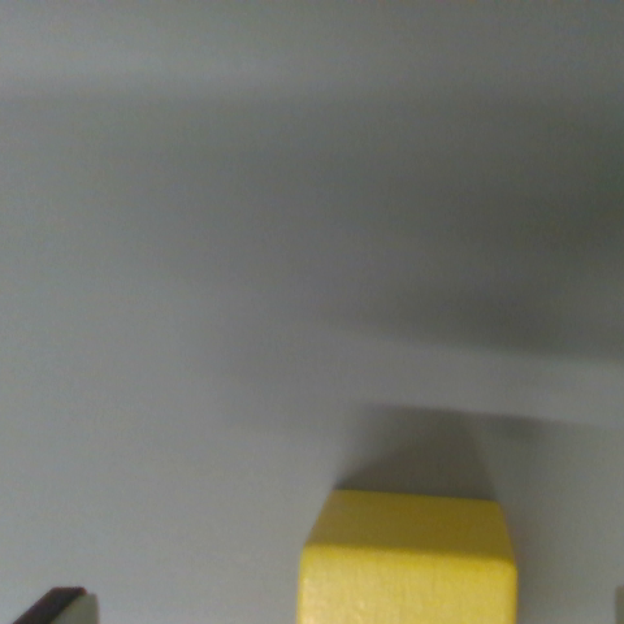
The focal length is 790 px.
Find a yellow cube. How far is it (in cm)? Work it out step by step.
Location: (388, 558)
Edges: (302, 557), (512, 557)
Span in the image = 512 - 302 = 210 px
Actual span: about 4.3 cm
Depth = focal length * actual span / span in the image = 790 * 4.3 / 210 = 16.2 cm
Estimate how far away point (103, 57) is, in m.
0.201
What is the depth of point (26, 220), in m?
0.207
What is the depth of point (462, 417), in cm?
20.0
